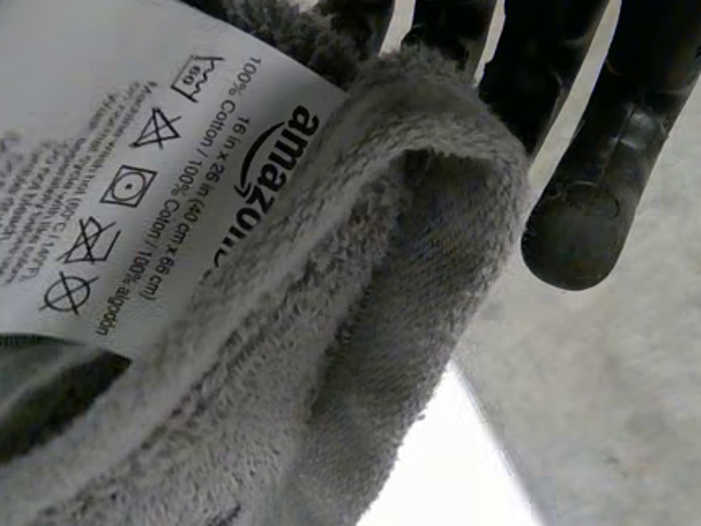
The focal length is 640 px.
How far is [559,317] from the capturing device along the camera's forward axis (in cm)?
67.6

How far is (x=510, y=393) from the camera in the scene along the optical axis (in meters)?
0.712

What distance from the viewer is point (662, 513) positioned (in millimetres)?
627

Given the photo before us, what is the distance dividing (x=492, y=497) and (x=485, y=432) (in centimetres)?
7.7

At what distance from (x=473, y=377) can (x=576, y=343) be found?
0.128 metres

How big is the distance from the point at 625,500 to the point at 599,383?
0.410 ft

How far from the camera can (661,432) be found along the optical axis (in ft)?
2.047

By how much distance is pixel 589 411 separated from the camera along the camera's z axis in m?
0.663

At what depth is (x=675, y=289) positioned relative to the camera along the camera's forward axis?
2.003 ft

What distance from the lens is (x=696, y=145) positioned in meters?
0.593

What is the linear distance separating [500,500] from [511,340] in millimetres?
173

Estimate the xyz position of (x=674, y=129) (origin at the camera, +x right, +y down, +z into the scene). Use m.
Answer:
(0.309, -0.128, 0.603)

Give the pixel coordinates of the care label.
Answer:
(99, 181)

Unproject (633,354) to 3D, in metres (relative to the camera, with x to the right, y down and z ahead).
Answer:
(0.287, 0.093, 0.635)

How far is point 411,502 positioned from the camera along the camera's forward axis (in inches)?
22.34
